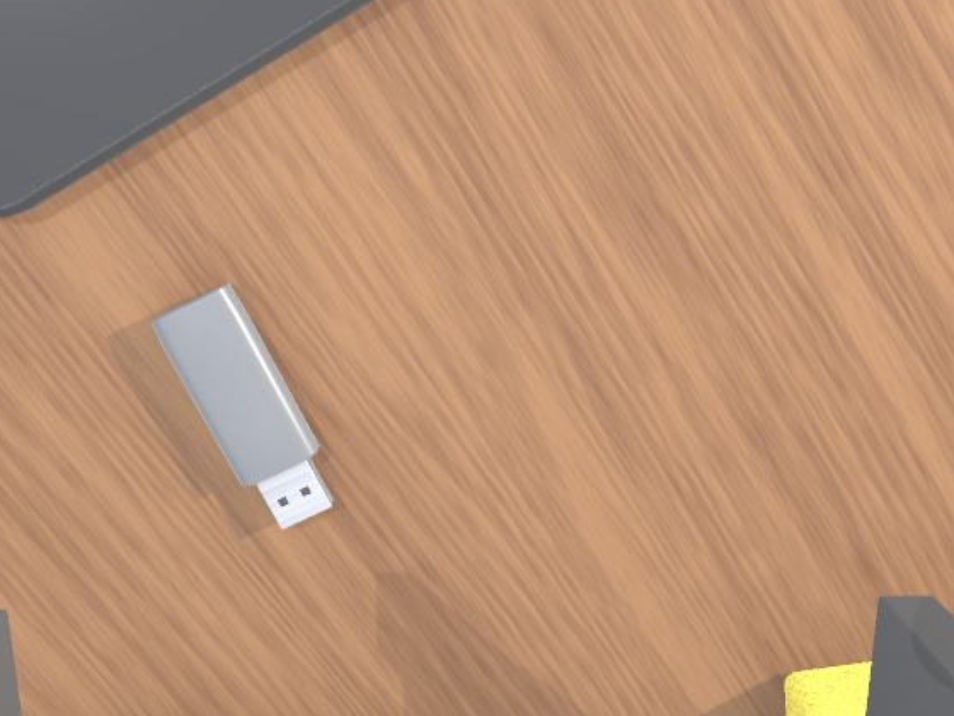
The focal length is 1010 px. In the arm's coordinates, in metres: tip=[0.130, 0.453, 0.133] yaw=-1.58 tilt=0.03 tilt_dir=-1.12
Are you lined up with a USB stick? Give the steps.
USB stick: pixel (246, 403)
Spot straight below the gripper: (429, 425)
Error right in the image ≈ -0.038 m
Error up in the image ≈ 0.008 m
Image right, in the arm's axes = (cos(yaw), sin(yaw)) = (cos(-1.58), sin(-1.58)) = (-0.009, -1.000)
Image up, in the arm's axes = (-sin(yaw), cos(yaw)) = (1.000, -0.009)
Move = error right × image right + error up × image up = -0.038 × (-0.009, -1.000) + 0.008 × (1.000, -0.009) = (0.008, 0.038) m
Goal = tip + move = (0.130, 0.453) + (0.008, 0.038) = (0.138, 0.491) m
Distance to move = √(0.008² + 0.038²) = 0.039 m
Lined up (within 0.02 m)? 0.039 ≥ 0.02, so no
